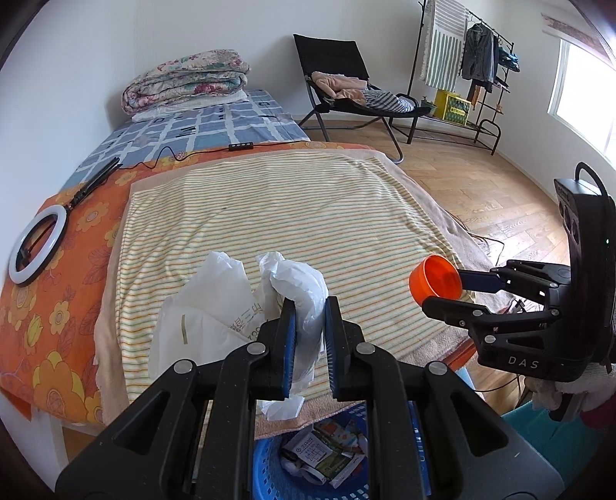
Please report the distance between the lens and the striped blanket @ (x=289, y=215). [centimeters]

39.5 cm

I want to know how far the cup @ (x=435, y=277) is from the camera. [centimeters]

18.5 cm

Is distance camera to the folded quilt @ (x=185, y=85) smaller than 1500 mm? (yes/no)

Yes

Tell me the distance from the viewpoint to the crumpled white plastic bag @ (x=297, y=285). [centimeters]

10.8 cm

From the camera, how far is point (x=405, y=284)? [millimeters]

322 mm

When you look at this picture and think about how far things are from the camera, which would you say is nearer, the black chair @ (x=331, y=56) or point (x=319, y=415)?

Point (x=319, y=415)

